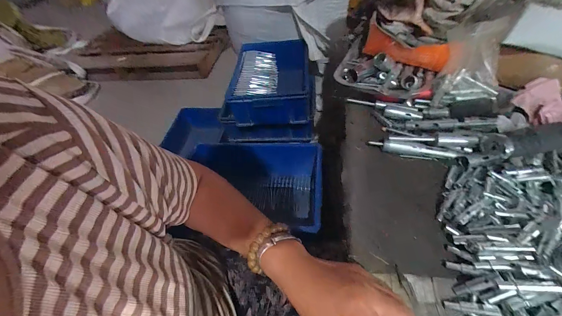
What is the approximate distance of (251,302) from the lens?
1.442 feet

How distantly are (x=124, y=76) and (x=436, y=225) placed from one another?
2348mm

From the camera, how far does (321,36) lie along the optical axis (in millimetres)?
954

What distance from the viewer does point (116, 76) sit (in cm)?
199.0

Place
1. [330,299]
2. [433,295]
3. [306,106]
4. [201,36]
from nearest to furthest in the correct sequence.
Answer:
[330,299] < [433,295] < [306,106] < [201,36]

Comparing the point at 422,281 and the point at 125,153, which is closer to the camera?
the point at 125,153

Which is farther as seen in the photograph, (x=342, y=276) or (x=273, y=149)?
(x=273, y=149)

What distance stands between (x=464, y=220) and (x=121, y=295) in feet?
1.31

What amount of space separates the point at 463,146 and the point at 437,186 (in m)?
0.09

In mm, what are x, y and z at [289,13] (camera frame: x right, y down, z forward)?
(31, -542, 913)

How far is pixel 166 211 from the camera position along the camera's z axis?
30.6cm

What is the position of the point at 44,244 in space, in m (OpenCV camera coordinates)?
(-0.172, 0.063, 0.178)

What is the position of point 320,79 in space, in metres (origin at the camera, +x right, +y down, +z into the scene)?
(0.190, -0.377, 1.172)

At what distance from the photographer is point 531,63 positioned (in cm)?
41.9

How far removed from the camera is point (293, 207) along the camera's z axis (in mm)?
745

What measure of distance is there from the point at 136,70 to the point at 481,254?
234.7cm

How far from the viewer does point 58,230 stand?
0.19 metres

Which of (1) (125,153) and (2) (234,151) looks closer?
(1) (125,153)

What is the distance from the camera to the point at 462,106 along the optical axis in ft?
1.49

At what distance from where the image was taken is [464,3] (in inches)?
16.58

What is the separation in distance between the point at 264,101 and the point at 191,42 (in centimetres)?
114.0

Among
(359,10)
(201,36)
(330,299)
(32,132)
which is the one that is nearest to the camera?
(32,132)

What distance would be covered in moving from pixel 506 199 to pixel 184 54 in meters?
1.81
